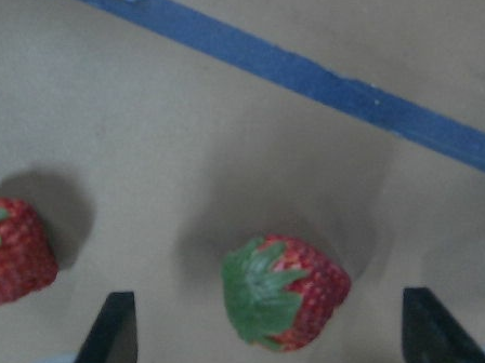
The span of the red strawberry at x=284, y=287 from edge to edge is 3.1 centimetres.
The distance from the camera to the red strawberry at x=284, y=287 is 12.9 centimetres.
